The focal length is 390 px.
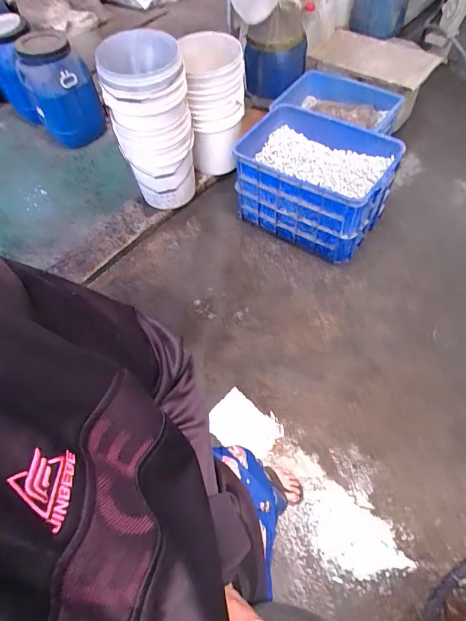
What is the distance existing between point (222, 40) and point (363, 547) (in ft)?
6.191

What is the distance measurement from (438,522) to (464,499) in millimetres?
131

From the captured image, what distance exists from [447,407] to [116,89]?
5.674ft

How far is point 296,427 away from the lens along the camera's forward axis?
136.6 cm

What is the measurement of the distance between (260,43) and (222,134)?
1.816ft

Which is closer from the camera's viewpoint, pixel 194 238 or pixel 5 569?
pixel 5 569

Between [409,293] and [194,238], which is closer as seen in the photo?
[409,293]

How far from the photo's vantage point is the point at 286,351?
1.528 metres

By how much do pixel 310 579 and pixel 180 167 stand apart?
1.577 meters

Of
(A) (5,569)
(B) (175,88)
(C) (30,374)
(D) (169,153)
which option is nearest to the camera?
(A) (5,569)

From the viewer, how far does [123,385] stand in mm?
238

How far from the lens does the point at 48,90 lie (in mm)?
2011

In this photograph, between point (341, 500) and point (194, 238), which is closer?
point (341, 500)

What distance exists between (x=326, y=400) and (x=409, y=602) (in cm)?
62.1

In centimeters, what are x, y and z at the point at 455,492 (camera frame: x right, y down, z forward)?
(74.2, 60.6, 129.7)

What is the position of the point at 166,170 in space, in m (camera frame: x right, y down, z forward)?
(-0.285, -0.597, 1.662)

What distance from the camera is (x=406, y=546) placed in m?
1.172

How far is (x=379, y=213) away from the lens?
1.753m

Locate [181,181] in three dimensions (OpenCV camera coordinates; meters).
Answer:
(-0.231, -0.575, 1.734)

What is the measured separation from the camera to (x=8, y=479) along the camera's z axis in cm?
17.4

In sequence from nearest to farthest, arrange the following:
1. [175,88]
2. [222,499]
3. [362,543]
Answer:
1. [222,499]
2. [362,543]
3. [175,88]

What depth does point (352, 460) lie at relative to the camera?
1307 millimetres

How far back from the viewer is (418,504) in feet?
4.148
